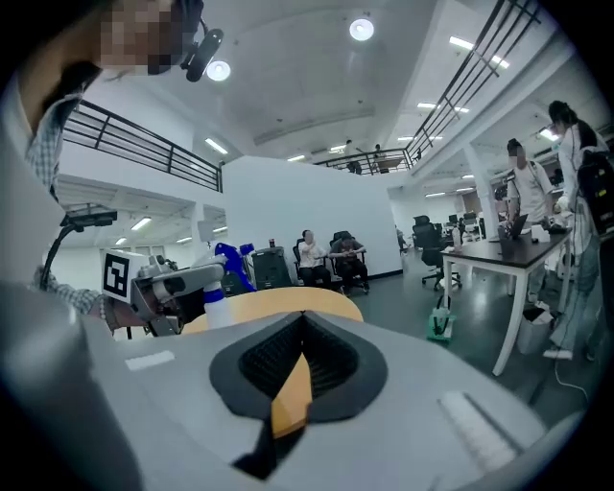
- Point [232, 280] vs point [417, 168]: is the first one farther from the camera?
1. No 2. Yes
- 1
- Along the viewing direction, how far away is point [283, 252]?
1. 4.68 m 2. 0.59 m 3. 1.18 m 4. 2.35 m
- 4
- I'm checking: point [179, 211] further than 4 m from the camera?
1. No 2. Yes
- 1
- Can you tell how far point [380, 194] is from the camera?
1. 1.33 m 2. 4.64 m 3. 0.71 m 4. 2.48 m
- 4
